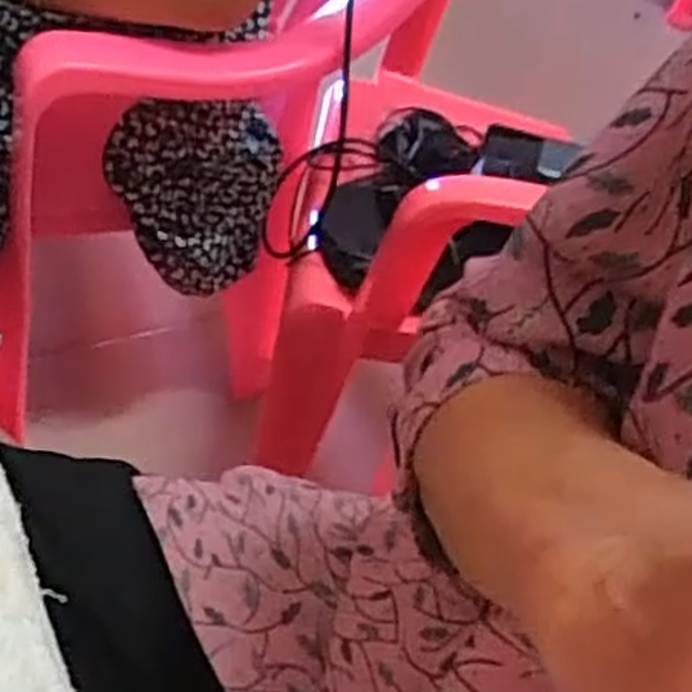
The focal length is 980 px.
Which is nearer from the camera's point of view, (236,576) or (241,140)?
(236,576)

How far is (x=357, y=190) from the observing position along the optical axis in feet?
2.88

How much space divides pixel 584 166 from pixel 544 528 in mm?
147

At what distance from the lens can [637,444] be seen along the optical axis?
0.30 metres

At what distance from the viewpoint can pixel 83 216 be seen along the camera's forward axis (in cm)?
81.7

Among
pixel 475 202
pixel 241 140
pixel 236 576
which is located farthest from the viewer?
pixel 241 140

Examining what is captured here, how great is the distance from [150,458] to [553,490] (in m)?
0.76

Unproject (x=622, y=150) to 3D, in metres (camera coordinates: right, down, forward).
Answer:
(0.087, -0.064, 0.336)

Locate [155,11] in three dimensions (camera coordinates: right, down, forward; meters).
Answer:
(-0.140, -0.245, 0.696)

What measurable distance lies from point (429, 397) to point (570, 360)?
0.05 meters

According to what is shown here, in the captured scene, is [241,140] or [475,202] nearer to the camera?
[475,202]

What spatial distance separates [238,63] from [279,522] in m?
0.36

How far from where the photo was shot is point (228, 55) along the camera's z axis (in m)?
0.72

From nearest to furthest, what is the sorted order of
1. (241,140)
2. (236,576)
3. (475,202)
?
(236,576) → (475,202) → (241,140)

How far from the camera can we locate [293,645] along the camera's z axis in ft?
1.61

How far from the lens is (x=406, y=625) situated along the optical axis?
1.455ft

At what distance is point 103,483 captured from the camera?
58.1 cm

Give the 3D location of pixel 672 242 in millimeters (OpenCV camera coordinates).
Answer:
(95, -31, 312)

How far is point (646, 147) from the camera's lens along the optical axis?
0.33 meters

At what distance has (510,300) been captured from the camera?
13.70 inches

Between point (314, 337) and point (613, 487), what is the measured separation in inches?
23.09

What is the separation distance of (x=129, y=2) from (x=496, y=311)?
1.514ft
